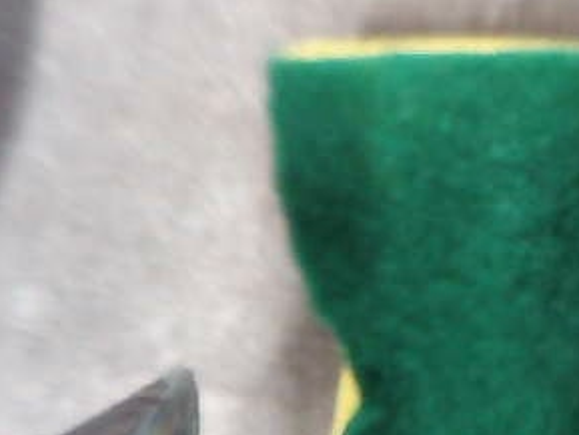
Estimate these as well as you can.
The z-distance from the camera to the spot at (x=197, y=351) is 17.8cm.
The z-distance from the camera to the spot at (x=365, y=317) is 13.7cm.
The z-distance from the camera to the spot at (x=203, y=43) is 17.8cm.
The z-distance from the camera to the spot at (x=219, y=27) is 17.7cm.
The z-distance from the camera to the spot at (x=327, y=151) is 13.5cm.
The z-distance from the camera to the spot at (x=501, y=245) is 13.1cm.
